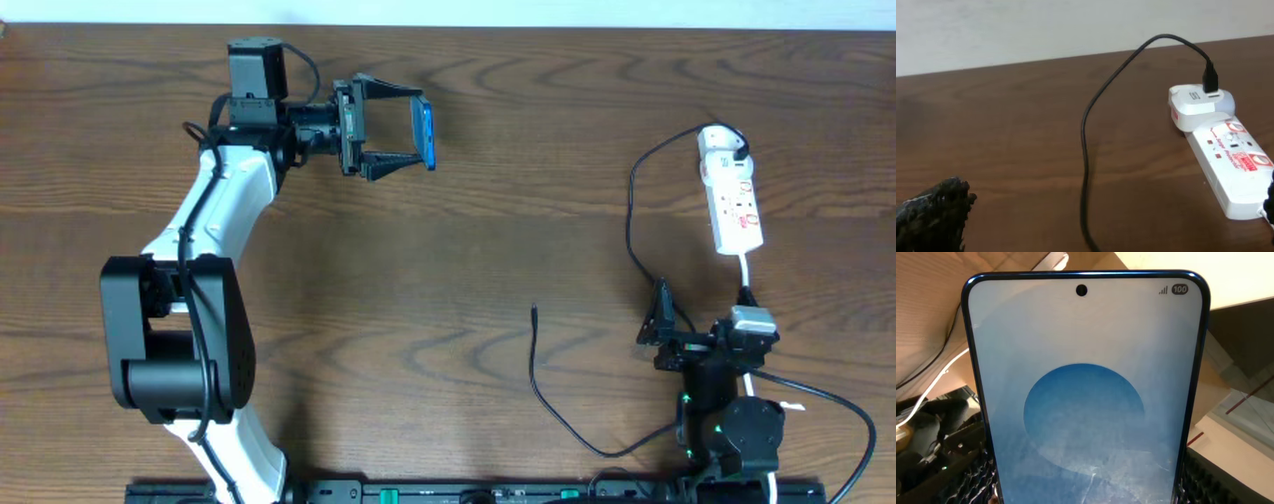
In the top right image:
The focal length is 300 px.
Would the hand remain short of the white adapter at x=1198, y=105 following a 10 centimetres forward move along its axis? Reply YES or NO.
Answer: YES
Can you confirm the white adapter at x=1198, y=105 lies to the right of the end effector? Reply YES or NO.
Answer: YES
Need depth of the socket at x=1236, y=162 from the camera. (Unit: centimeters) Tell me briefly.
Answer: Approximately 29.2 centimetres.
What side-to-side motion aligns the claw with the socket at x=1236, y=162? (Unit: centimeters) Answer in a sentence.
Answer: I'd say 12.1 centimetres to the right.
